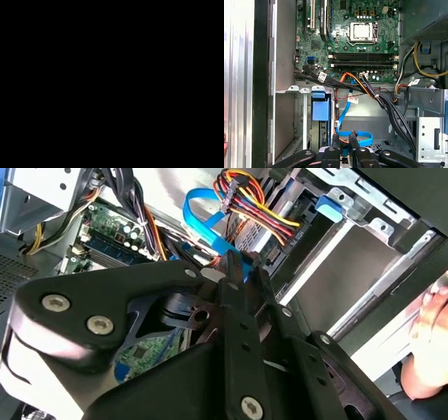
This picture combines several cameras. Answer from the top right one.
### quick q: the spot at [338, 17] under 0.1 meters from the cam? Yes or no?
no

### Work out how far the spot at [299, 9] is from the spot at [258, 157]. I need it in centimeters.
31.5 centimeters

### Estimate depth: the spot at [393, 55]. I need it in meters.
0.316 meters

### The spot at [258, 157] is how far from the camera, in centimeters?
17.5 centimeters

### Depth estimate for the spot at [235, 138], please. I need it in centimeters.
35.6 centimeters

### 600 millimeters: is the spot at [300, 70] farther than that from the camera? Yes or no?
no

